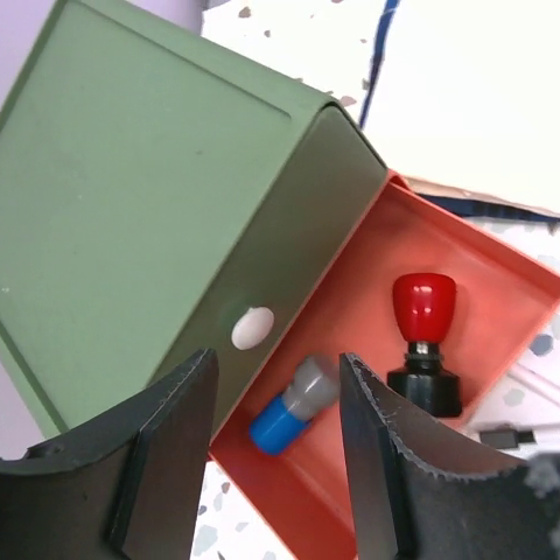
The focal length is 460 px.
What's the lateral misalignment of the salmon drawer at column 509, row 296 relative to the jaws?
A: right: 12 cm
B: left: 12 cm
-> A
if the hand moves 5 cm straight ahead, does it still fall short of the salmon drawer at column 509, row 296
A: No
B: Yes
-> B
